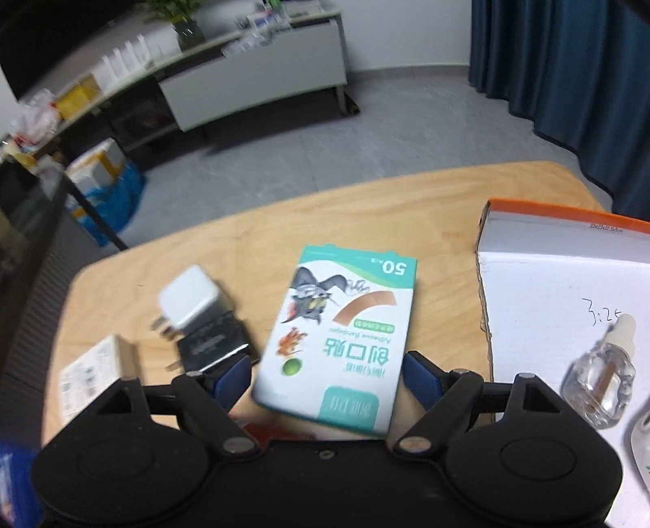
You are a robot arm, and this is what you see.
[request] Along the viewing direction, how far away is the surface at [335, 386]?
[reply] 13.6 centimeters
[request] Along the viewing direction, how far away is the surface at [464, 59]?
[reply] 124.8 centimeters
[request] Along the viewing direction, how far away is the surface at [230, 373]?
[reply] 10.3 centimeters
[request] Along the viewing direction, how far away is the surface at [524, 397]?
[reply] 7.0 centimeters
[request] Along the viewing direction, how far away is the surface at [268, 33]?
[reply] 73.6 centimeters
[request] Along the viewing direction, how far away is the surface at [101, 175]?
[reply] 81.7 centimeters
